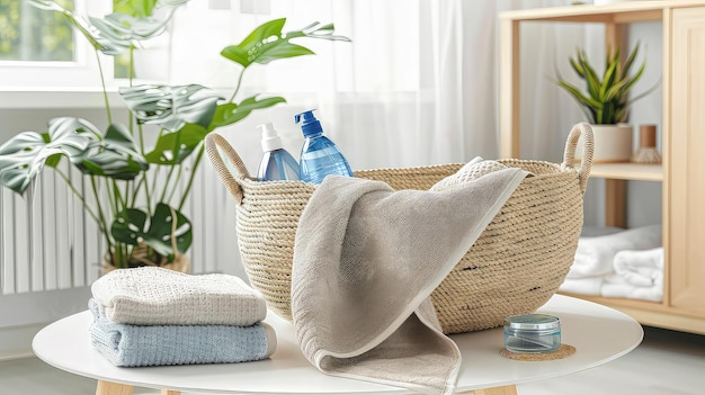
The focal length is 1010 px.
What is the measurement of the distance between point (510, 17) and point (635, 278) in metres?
0.81

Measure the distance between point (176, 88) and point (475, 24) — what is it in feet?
3.65

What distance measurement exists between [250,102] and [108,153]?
1.12ft

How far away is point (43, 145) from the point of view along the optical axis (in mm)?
2082

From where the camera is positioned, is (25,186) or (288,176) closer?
(288,176)

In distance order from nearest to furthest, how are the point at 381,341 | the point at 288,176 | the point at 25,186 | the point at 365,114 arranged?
1. the point at 381,341
2. the point at 288,176
3. the point at 25,186
4. the point at 365,114

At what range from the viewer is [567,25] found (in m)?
3.14

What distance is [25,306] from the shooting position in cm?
247

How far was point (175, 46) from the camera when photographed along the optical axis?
98.3 inches

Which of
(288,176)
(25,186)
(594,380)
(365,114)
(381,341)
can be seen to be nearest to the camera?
(381,341)

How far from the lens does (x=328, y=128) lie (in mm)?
2660

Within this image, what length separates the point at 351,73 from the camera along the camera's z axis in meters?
2.68

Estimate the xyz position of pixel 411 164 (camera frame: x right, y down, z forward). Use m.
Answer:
(0.17, -0.09, 2.84)

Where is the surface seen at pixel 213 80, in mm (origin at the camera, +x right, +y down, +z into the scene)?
(-348, -293, 2521)

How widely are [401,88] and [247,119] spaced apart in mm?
498

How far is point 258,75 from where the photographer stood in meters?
2.55

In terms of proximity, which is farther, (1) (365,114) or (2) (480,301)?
(1) (365,114)

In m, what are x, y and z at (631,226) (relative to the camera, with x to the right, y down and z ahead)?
(0.87, 0.09, 3.13)

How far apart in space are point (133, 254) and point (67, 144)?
0.41m

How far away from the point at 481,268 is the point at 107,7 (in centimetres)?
175

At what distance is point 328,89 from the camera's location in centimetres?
263

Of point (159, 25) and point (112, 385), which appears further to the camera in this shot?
point (159, 25)

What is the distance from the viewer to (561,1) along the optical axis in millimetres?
3150
